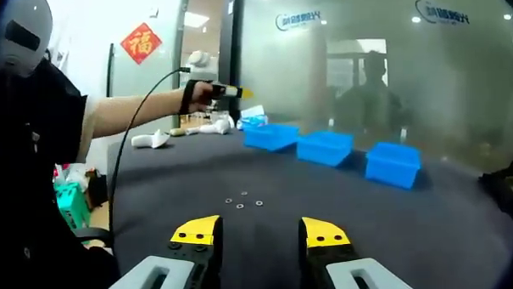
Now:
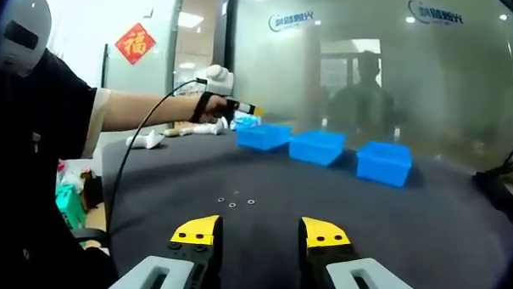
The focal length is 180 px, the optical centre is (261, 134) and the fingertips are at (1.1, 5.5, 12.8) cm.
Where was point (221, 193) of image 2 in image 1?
[228, 194]
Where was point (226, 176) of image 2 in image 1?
[233, 176]
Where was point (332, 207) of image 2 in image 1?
[338, 208]
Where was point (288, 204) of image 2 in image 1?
[295, 205]
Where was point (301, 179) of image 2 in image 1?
[309, 180]
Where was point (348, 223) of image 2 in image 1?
[351, 223]
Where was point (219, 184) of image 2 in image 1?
[225, 184]
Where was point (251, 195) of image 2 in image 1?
[259, 196]
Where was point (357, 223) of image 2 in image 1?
[361, 223]
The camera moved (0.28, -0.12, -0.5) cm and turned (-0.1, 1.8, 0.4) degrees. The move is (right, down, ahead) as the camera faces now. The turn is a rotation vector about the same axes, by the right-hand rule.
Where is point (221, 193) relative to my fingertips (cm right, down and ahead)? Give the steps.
In image 1: (228, 194)
Lens distortion: small
Corrected for the turn = (228, 194) rotated by (0.1, -1.8, -0.4) degrees = (223, 194)
Disparity in x = 223 - 221 = 2 px, too small to triangulate
Depth by eye ~ 27.5 cm
Right of the camera ~ -6.4 cm
Down from the camera ~ 9.6 cm
Offset = (right, down, depth) - fingertips = (-6.4, 9.6, 27.5) - (1.1, 5.5, 12.8) = (-7.5, 4.1, 14.7) cm
Between the fingers? no
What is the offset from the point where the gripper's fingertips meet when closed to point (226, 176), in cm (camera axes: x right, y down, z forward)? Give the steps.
In image 1: (233, 176)
Lens distortion: small
Corrected for the turn = (233, 176) rotated by (0.1, -1.8, -0.4) degrees = (227, 176)
Disparity in x = 227 - 226 = 1 px, too small to triangulate
Depth by eye ~ 34.0 cm
Right of the camera ~ -6.8 cm
Down from the camera ~ 8.3 cm
Offset = (right, down, depth) - fingertips = (-6.8, 8.3, 34.0) - (1.1, 5.5, 12.8) = (-7.9, 2.8, 21.2) cm
Between the fingers? no
